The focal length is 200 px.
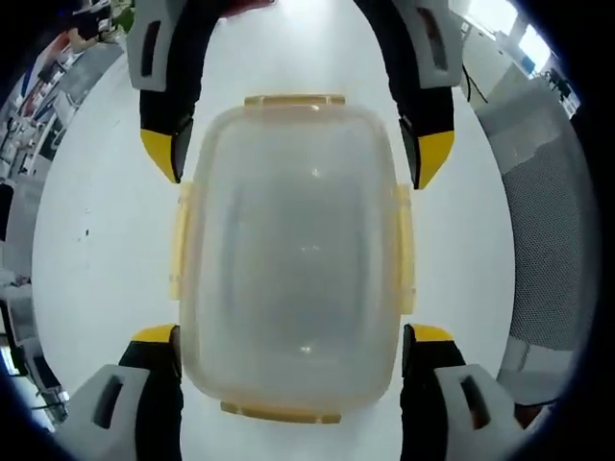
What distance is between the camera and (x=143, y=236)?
0.554ft

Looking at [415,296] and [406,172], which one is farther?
[406,172]

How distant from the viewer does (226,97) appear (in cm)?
19.7

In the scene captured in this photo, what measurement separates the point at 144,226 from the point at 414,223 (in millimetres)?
267

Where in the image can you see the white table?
(96, 240)

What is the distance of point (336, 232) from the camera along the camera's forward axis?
0.157 m

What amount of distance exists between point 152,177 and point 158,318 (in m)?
0.155

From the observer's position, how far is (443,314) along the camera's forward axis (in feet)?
0.457

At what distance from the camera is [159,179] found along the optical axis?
0.181 m

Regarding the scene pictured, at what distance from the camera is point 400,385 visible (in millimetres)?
128

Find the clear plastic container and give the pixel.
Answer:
(293,259)

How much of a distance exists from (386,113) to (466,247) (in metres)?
0.162

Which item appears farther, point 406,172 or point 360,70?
point 360,70

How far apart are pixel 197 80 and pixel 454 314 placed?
0.820ft

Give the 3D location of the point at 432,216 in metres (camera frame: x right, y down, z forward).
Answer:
(0.119, -0.015, 0.157)

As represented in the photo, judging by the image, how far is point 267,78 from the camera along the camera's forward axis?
20.0cm

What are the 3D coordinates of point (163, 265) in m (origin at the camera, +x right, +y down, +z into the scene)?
(-0.133, 0.032, 0.162)

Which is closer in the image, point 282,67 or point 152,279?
point 152,279

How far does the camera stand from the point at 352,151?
0.170 meters
